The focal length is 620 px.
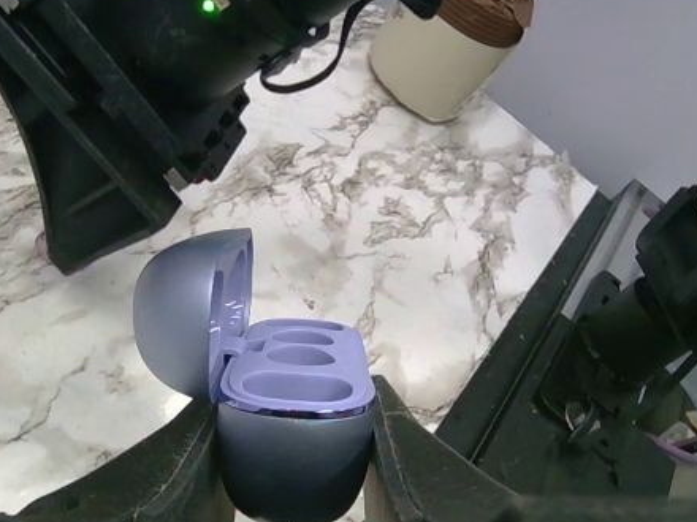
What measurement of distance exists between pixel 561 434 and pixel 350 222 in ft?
0.678

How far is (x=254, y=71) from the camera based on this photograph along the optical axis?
9.21 inches

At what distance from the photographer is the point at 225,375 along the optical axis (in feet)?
0.382

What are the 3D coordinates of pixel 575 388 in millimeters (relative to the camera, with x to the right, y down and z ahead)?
(162, 91, 440)

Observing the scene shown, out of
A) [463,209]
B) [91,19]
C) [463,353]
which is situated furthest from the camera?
[463,209]

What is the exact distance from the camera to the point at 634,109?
0.680m

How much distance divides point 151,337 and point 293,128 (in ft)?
1.288

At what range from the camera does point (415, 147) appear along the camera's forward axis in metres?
0.561

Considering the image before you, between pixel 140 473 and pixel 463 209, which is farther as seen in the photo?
pixel 463 209

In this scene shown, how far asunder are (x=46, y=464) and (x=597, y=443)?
342 millimetres

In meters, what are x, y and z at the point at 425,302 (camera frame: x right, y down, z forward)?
(0.053, 0.030, 0.436)

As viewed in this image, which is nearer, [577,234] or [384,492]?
[384,492]

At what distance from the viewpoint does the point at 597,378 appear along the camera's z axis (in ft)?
1.479

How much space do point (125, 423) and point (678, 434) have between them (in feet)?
1.333

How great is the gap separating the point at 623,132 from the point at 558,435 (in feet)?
1.358

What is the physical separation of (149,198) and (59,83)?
0.050m

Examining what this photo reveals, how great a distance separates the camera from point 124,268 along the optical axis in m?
0.339

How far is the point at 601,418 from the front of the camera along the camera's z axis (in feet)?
1.416

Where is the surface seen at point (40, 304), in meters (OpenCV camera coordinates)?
(-0.153, 0.022, 0.302)

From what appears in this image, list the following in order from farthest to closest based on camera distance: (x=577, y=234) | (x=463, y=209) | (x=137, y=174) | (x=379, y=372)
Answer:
1. (x=577, y=234)
2. (x=463, y=209)
3. (x=379, y=372)
4. (x=137, y=174)

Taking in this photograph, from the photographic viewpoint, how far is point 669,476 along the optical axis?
0.434 metres

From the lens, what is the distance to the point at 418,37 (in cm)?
55.2

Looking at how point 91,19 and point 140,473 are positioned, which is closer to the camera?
point 140,473
